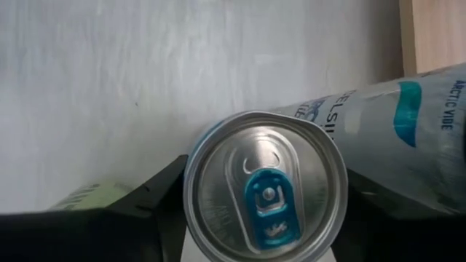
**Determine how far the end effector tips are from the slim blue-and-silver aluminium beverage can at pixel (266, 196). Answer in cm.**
3.6 centimeters

